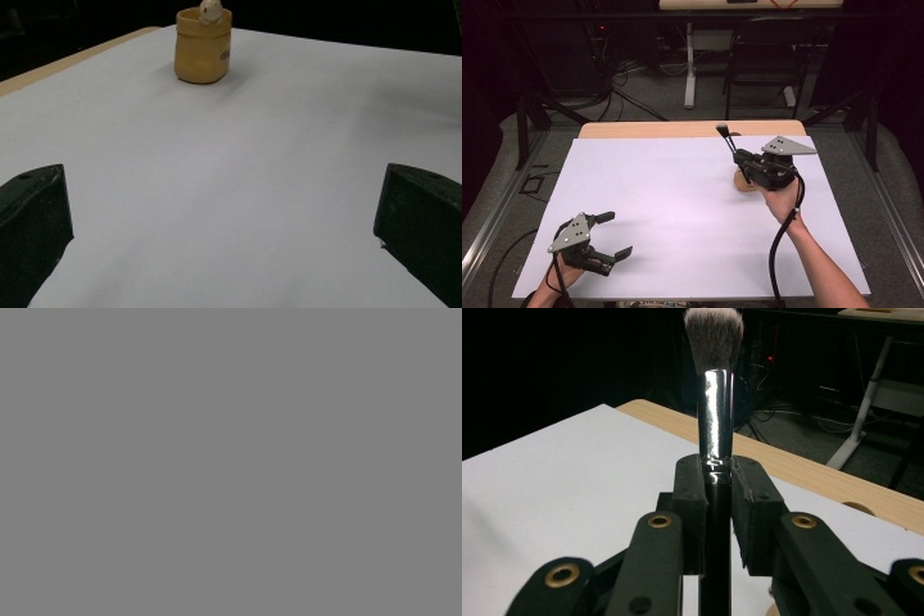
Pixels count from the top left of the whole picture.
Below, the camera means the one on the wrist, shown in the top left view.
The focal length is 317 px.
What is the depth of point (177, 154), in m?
0.300
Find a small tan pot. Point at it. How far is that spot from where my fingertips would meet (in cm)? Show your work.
Where the fingertips would meet: pixel (228, 180), depth: about 11.2 cm
Small tan pot: pixel (204, 45), depth: about 39.1 cm
Ahead = object depth - fingertip depth = 39.1 - 11.2 = 27.9 cm
Right of the fingertips: about -0.6 cm
Down from the fingertips: about -16.2 cm
Total distance = sqrt(ahead^2 + right^2 + down^2) = sqrt(27.9^2 + (-0.6)^2 + (-16.2)^2) = 32.3 cm
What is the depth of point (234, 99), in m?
0.388
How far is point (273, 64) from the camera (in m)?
0.478
